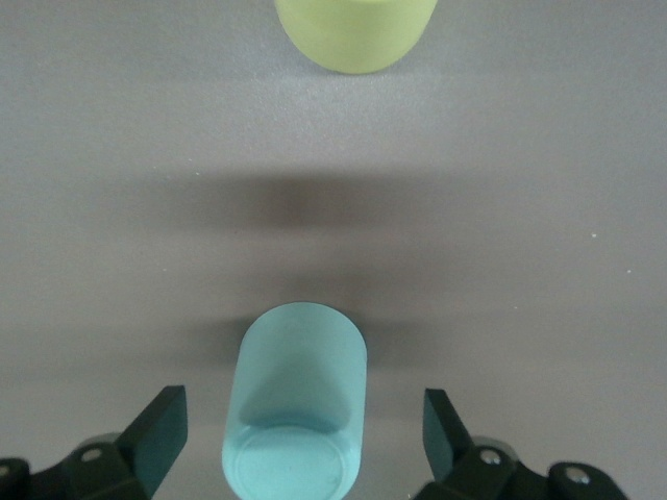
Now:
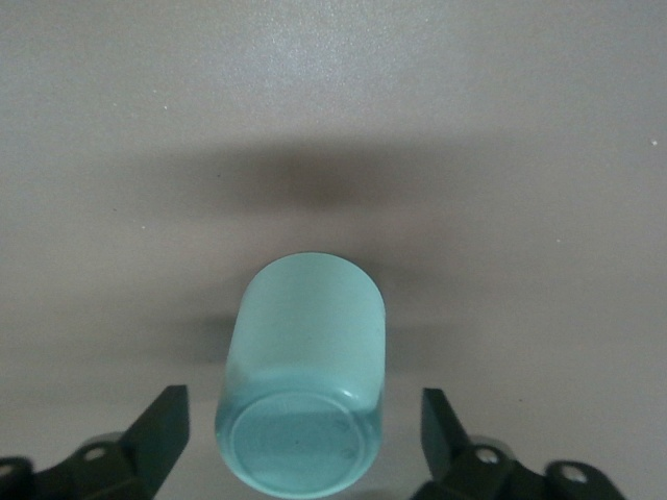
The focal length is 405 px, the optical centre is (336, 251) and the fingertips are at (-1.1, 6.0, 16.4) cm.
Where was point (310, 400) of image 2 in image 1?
[301, 433]
